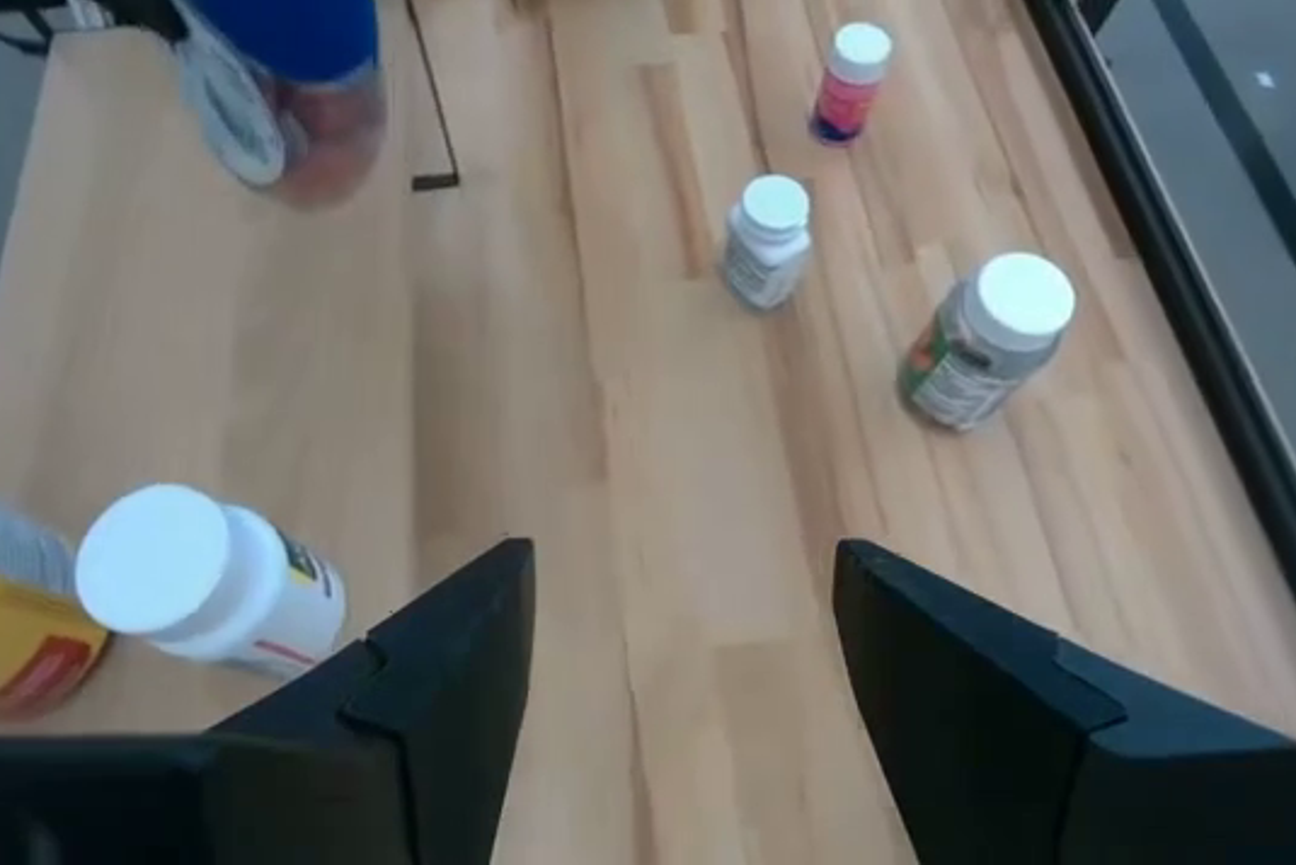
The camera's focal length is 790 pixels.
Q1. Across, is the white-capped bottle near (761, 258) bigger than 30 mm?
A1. Yes.

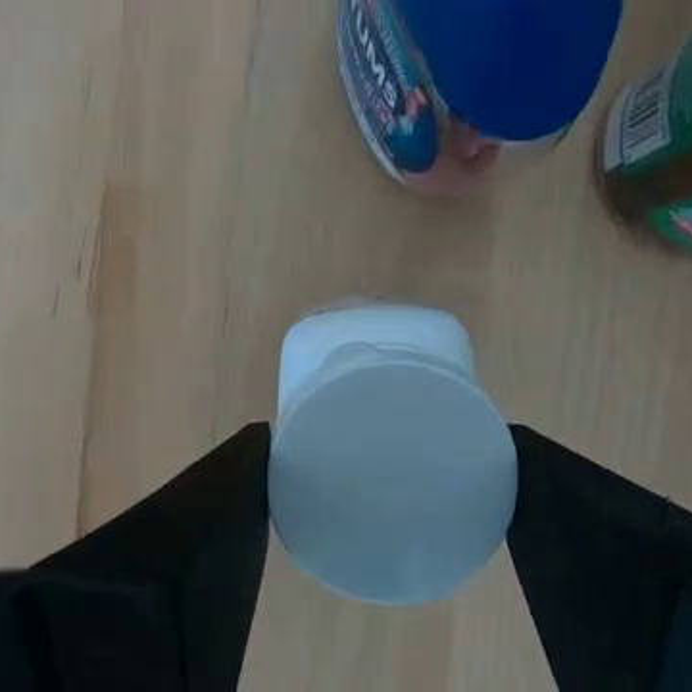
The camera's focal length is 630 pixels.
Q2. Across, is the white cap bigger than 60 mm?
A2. No.

